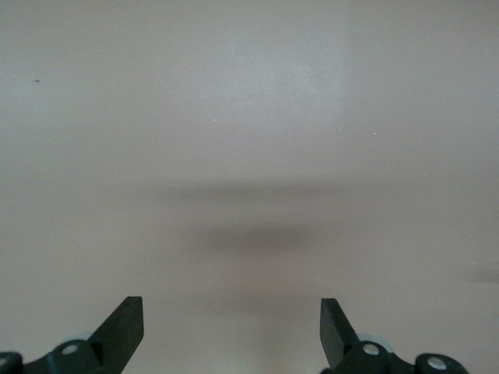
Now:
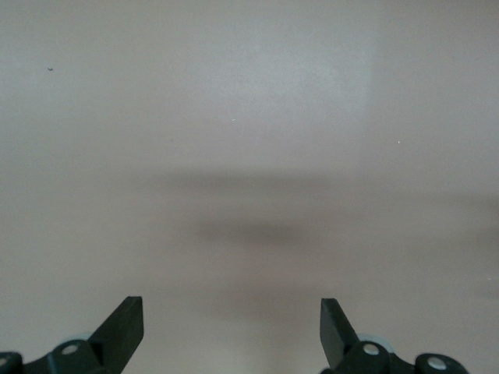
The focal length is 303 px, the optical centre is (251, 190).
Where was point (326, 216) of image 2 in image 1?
[309, 209]
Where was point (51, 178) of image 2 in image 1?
[42, 185]
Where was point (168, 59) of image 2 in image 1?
[149, 65]
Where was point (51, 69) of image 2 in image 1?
[37, 81]
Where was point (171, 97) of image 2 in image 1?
[154, 102]
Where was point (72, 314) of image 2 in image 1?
[69, 317]
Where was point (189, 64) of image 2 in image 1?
[168, 69]
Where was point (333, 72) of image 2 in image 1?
[306, 70]
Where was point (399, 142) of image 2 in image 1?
[375, 133]
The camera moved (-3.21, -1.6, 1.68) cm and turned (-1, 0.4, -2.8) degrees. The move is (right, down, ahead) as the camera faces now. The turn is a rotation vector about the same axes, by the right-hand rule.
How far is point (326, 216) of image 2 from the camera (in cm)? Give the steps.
In image 1: (309, 209)
Lens distortion: small
With the camera's turn undone = (309, 209) rotated by (1, -0.4, 2.8) degrees = (306, 206)
Shift in x = 306 − 326 = -20 px
Pixels from centre = 306 − 251 = 55 px
Depth = (focal length × move right − pixels from centre × move ahead) ÷ shift = (303 × (-3.21) − 55 × 1.68) ÷ (-20) = (-972.63 − 92.4) ÷ (-20) = -1065.03 ÷ (-20) = 53.3 cm
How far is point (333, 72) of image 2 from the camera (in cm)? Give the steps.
In image 1: (306, 70)
Lens distortion: small
With the camera's turn undone = (306, 70) rotated by (1, -0.4, 2.8) degrees = (310, 67)
Shift in x = 310 − 333 = -23 px
Pixels from centre = 310 − 251 = 59 px
Depth = (focal length × move right − pixels from centre × move ahead) ÷ shift = (303 × (-3.21) − 59 × 1.68) ÷ (-23) = (-972.63 − 99.12) ÷ (-23) = -1071.75 ÷ (-23) = 46.6 cm
